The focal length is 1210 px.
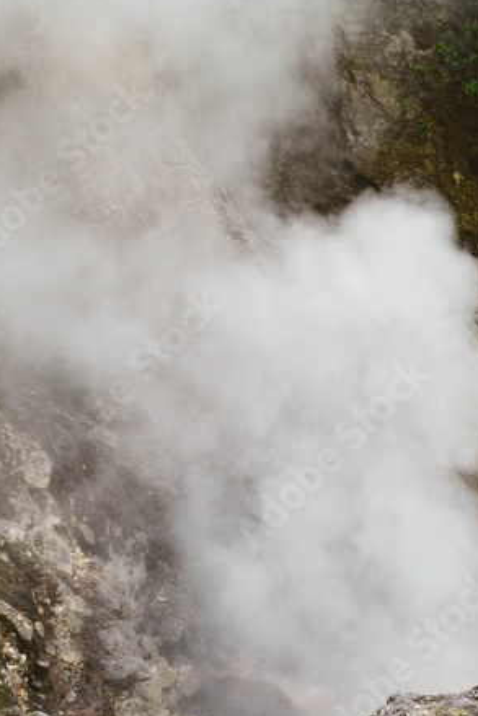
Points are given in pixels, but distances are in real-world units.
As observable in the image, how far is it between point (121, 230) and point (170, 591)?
2394 millimetres

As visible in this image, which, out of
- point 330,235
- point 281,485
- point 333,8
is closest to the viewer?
point 281,485

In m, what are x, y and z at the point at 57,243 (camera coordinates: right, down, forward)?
(-1.01, -0.63, 6.67)

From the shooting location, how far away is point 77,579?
5030 millimetres

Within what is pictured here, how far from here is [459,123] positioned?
10.6 meters

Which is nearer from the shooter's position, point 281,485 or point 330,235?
point 281,485

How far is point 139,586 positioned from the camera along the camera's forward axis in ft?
17.2

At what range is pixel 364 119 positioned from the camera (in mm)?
10115

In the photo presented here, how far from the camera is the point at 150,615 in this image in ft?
17.0

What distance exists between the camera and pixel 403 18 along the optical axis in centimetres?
1028

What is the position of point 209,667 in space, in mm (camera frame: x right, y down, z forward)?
(-125, 1257, 5207)

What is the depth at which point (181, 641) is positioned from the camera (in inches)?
204

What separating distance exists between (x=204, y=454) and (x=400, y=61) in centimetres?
532

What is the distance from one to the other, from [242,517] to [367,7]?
557cm

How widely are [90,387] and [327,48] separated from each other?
15.1 feet

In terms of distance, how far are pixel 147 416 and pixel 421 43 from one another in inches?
218

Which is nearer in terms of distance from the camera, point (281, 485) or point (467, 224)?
point (281, 485)

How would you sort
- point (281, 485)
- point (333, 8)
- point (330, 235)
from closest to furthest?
1. point (281, 485)
2. point (330, 235)
3. point (333, 8)

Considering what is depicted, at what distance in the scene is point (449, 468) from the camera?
7.61 meters

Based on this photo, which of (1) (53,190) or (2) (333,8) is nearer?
(1) (53,190)

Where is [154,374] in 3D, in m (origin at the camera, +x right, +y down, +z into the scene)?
(-0.45, 0.08, 6.47)

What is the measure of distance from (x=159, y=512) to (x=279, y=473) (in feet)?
3.18

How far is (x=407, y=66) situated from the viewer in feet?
33.9
